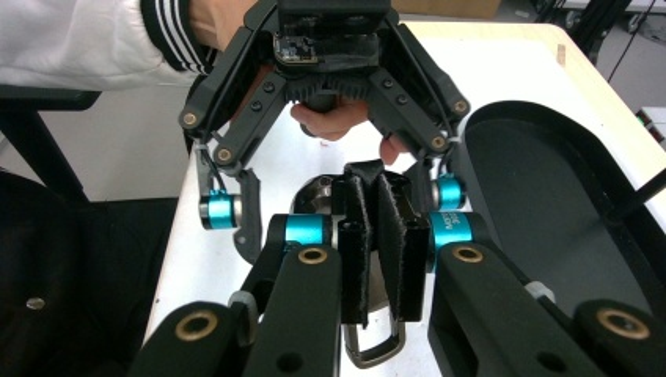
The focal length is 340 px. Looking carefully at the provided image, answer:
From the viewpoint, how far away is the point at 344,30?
16.5 centimetres

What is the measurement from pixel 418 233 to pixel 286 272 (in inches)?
1.30

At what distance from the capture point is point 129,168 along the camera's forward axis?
48.48 inches

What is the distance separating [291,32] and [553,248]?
31.1cm

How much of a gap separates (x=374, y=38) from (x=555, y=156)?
1.078ft

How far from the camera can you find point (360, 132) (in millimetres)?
406

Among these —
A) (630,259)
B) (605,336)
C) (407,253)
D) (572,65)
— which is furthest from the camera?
(572,65)

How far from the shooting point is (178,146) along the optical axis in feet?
4.28

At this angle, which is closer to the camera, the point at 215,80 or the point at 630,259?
the point at 215,80

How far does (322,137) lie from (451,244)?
169mm

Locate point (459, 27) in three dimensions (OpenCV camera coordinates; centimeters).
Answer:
(21.7, -27.6, 58.3)

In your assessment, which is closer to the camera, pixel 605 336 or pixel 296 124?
pixel 605 336

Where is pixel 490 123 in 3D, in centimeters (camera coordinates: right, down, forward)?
(19.5, -8.0, 42.0)

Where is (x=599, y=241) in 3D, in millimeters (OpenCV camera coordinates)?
(261, 52, 332)

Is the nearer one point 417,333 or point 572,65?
point 417,333

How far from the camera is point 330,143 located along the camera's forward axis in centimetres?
39.4

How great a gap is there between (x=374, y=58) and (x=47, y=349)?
401 mm

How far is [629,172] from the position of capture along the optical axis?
40.8 cm

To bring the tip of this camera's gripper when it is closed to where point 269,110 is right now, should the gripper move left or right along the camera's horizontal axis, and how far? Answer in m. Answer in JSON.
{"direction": "left", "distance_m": 0.039}

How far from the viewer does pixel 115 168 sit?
1.23 m

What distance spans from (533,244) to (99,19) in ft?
1.36

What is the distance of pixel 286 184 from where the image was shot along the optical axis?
35.6 centimetres

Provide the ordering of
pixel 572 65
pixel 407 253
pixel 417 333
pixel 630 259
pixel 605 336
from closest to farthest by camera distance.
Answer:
pixel 605 336, pixel 407 253, pixel 417 333, pixel 630 259, pixel 572 65

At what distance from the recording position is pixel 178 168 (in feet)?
4.08

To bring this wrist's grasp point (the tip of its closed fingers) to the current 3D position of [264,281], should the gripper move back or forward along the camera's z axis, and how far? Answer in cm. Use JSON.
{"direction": "back", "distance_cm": 3.8}

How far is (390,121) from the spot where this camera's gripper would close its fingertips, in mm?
78

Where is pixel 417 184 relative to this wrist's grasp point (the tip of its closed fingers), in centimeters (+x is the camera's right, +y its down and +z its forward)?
(3.1, -0.8, 5.1)
